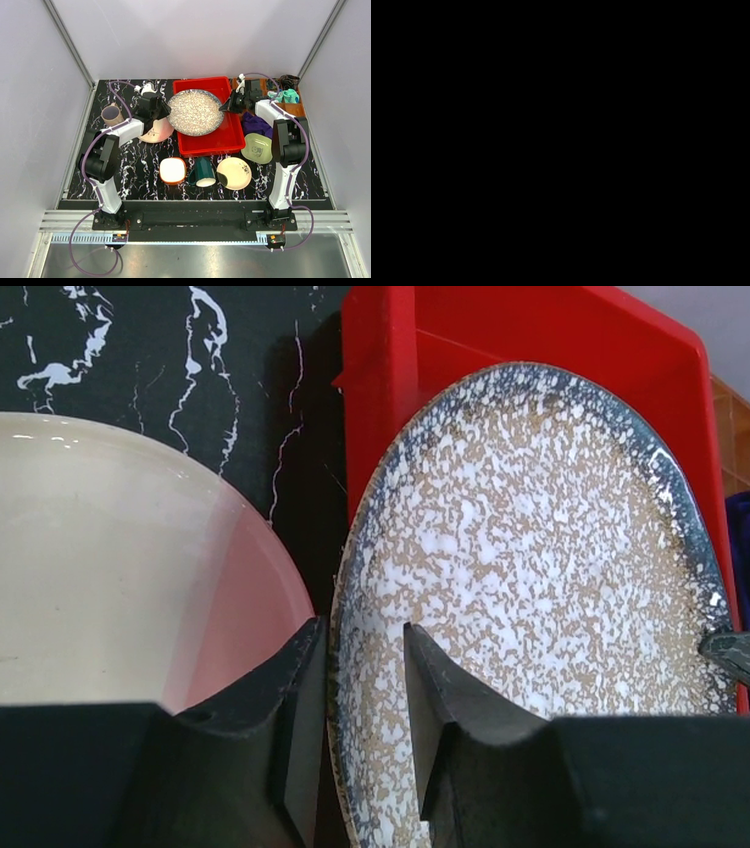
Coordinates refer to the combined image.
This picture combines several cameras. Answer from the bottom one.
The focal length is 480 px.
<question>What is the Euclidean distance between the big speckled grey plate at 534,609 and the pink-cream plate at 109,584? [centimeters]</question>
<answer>18.4 centimeters.</answer>
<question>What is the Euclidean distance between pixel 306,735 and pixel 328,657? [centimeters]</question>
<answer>3.7 centimeters.</answer>
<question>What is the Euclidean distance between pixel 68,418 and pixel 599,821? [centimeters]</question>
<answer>22.3 centimeters.</answer>
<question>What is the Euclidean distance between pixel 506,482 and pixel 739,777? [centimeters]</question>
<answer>18.9 centimeters.</answer>
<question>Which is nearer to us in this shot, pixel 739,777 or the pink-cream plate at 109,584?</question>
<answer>Pixel 739,777.</answer>
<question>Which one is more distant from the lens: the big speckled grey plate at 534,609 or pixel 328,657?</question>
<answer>The big speckled grey plate at 534,609.</answer>
